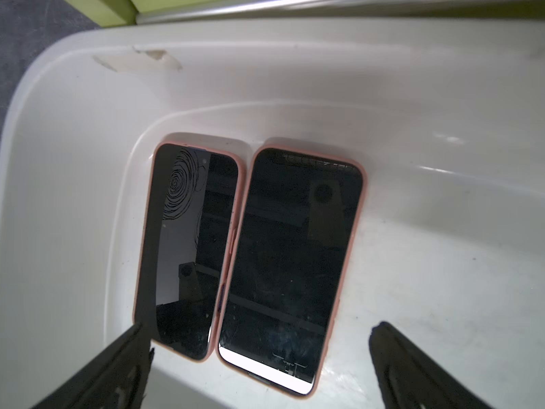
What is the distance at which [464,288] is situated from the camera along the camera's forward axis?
13.9 centimetres

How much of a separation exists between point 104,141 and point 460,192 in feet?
0.745

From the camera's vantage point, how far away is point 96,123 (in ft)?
0.468

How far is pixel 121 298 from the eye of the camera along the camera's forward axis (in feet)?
0.652

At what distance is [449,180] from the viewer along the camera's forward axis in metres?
0.137

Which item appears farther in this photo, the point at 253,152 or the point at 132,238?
the point at 132,238

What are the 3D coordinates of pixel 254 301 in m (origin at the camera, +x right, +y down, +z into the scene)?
(-0.014, 0.065, 0.163)

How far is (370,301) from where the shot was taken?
151 millimetres

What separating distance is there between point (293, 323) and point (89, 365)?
0.387ft

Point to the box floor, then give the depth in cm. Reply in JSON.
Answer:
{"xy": [454, 255], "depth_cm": 13.9}

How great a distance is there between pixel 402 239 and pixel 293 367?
0.355ft

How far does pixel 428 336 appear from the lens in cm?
14.4

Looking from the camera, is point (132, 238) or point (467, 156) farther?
point (132, 238)

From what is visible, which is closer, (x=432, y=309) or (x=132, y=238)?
(x=432, y=309)

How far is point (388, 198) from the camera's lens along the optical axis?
14.5 cm

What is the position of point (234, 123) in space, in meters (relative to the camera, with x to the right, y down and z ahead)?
(-0.027, -0.053, 0.159)

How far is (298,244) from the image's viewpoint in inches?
6.08

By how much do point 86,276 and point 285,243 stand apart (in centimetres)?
16.0
